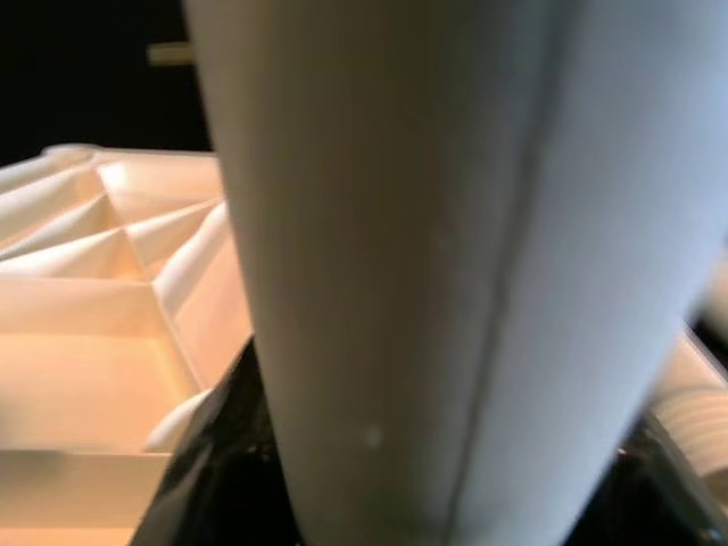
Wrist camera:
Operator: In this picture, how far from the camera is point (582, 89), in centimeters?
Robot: 4.1cm
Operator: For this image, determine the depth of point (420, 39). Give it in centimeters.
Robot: 4.0cm
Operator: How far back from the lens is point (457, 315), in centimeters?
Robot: 5.0cm
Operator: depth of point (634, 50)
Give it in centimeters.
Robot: 4.0cm
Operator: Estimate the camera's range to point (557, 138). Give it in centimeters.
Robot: 4.3cm
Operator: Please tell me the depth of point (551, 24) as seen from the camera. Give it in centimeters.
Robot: 3.9cm
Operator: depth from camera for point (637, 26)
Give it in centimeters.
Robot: 3.9cm
